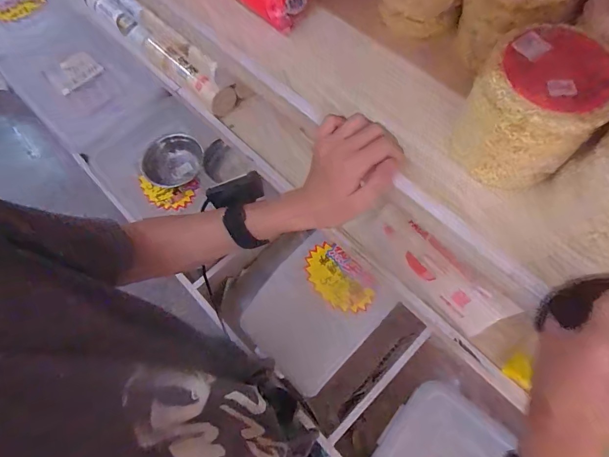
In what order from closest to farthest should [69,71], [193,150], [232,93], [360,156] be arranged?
1. [360,156]
2. [232,93]
3. [193,150]
4. [69,71]

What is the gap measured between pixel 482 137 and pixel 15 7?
4.241 feet

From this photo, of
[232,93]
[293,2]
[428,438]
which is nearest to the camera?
[293,2]

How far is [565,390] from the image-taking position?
28.3 cm

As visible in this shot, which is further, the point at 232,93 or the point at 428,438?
the point at 232,93

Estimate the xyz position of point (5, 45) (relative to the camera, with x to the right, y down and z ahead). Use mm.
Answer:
(-824, -503, 1022)

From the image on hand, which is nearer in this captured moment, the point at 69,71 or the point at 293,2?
the point at 293,2

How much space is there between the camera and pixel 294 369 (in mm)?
735

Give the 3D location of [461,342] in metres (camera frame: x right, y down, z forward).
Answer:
(0.247, 0.180, 0.571)

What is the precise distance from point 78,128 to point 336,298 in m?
0.79

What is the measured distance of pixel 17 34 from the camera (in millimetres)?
1022

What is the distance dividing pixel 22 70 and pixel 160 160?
0.53 meters

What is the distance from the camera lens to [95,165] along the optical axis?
3.021 ft

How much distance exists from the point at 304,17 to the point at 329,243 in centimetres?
40.9

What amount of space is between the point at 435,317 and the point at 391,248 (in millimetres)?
136

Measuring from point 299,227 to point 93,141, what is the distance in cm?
75.6

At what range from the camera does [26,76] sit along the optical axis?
983mm

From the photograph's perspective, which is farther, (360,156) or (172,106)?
(172,106)

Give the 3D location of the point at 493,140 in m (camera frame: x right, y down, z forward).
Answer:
(0.179, -0.083, 0.343)

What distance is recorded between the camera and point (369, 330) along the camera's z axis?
2.282 feet

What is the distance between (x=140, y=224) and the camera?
17.84 inches

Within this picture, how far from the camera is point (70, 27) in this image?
0.93 meters

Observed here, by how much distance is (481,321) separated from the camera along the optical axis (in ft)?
1.77
